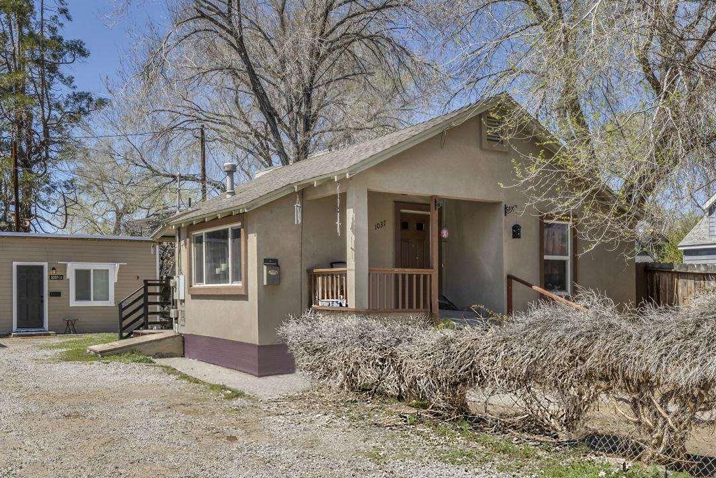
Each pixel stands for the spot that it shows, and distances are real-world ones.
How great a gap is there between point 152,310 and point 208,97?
29.1 ft

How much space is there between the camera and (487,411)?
22.5 ft

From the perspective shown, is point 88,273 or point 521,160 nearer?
point 521,160

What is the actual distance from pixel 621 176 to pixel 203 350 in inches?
349

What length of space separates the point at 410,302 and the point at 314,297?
70.6 inches

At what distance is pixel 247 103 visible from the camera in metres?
24.9

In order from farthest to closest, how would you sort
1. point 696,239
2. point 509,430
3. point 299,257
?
point 696,239, point 299,257, point 509,430

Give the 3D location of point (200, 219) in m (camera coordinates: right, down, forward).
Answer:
(-3.16, -0.35, 13.39)

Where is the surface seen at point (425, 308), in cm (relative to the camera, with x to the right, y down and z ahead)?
(126, 128, 1177)

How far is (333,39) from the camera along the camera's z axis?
72.4 feet

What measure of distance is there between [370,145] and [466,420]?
22.1 feet

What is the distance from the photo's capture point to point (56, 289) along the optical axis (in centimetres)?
2025

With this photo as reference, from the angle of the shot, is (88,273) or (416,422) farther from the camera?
(88,273)

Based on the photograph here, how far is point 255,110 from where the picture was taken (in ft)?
82.6

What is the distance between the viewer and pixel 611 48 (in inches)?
346

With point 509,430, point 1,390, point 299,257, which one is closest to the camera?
point 509,430

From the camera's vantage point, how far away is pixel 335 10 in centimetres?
2265

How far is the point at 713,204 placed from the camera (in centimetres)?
2361

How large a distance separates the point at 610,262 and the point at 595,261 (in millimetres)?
410

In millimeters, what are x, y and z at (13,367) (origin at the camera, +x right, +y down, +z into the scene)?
(-6467, 2462, 12427)

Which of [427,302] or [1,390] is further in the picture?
[427,302]

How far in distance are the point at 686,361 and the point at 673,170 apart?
538 centimetres

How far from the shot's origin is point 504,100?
39.3 feet
